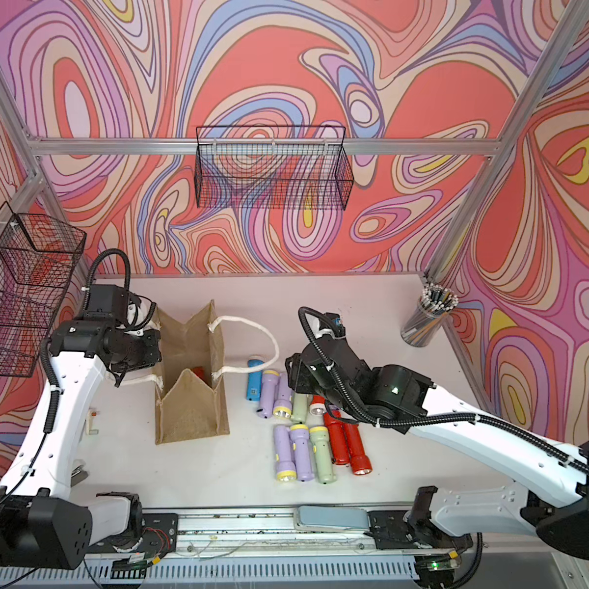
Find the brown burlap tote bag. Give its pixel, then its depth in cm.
(190, 398), 78.1 cm
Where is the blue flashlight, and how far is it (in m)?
(254, 388), 0.933 m
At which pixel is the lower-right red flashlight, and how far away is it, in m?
(361, 465), 0.813 m
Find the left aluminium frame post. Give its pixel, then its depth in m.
(42, 171), 0.946 m
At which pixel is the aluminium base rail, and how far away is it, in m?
(279, 544), 0.743 m
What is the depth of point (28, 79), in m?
0.80
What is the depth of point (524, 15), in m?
0.73
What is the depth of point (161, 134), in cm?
90.7
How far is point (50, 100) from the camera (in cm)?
83.5
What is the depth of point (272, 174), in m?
0.99
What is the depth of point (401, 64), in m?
0.80
